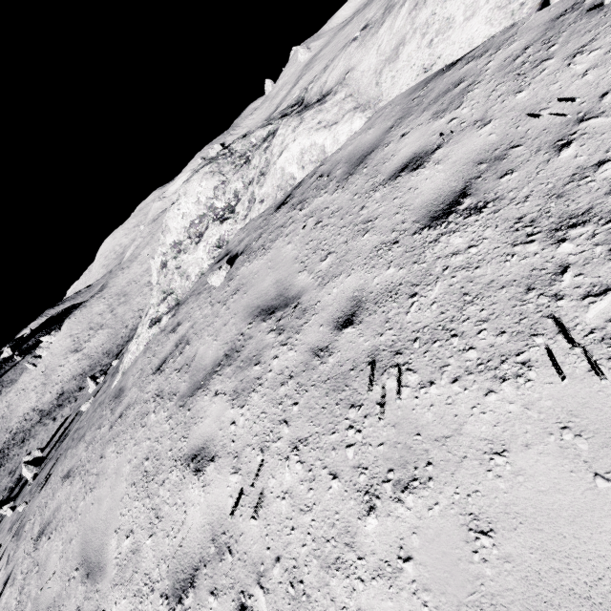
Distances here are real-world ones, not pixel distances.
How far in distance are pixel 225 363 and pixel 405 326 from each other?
2646mm

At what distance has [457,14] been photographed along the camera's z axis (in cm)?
429

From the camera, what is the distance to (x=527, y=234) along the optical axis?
2.12 metres

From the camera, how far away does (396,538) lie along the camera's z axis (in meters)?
1.75

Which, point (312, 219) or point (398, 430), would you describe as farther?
point (312, 219)

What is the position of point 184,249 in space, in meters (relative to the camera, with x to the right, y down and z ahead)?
(-3.71, -1.72, 9.38)

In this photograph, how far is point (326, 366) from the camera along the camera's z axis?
2.82m

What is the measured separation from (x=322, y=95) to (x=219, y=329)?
6216 mm

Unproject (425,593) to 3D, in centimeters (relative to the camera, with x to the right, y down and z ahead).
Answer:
(61, 147, 156)

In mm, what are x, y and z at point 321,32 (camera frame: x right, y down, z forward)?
(4048, -70037, 78500)

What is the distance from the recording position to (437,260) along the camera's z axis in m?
2.55

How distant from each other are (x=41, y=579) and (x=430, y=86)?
9571mm

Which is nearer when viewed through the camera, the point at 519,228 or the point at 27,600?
the point at 519,228

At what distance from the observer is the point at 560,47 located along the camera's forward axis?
2.82 m

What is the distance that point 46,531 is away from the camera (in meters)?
5.97

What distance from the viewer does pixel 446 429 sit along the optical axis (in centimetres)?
185

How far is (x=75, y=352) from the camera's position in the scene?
58875mm

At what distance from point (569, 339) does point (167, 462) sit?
4308mm

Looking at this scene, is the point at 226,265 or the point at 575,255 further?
the point at 226,265

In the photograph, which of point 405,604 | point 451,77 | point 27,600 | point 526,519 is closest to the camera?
point 526,519

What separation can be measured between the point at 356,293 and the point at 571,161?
6.13 feet

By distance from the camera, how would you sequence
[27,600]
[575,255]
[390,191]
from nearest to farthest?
[575,255] → [390,191] → [27,600]

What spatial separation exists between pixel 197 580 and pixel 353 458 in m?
1.90
